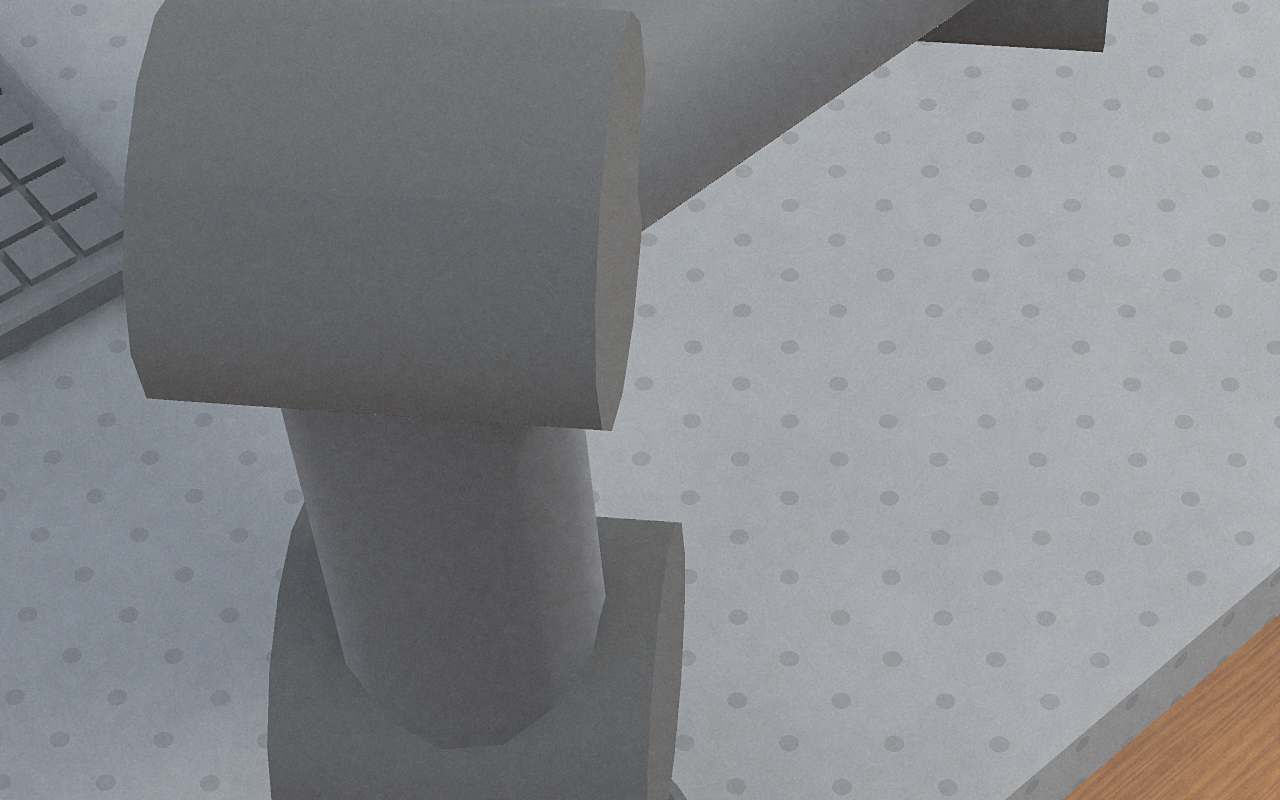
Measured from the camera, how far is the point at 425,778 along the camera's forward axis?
3.043ft

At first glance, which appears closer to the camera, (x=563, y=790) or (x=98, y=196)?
(x=563, y=790)

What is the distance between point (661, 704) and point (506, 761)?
4.4 centimetres

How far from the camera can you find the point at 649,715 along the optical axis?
91.6cm

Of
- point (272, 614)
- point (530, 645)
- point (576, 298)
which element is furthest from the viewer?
point (272, 614)

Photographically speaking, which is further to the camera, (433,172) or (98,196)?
(98,196)

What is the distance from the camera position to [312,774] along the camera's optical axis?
0.931m

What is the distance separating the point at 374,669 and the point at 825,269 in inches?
13.57

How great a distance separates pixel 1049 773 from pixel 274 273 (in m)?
0.417

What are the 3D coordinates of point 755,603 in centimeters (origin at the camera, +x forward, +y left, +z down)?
(112.6, -3.3, 5.8)

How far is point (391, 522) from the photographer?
826 mm

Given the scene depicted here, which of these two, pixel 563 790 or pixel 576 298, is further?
pixel 563 790

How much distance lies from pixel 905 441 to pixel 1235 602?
109 millimetres

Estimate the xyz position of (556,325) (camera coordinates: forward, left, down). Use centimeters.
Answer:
(74.0, 1.6, -1.4)

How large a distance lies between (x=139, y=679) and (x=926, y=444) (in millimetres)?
240

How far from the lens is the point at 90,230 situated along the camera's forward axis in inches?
47.39

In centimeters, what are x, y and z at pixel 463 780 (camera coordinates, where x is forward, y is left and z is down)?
(92.7, 4.1, 8.9)

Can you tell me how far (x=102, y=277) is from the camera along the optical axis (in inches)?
47.13

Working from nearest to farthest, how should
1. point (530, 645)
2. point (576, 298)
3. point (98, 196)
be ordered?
point (576, 298)
point (530, 645)
point (98, 196)

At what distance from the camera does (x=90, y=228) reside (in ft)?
3.951

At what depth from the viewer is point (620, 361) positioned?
791 millimetres

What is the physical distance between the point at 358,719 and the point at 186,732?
0.190m

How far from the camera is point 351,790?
933mm
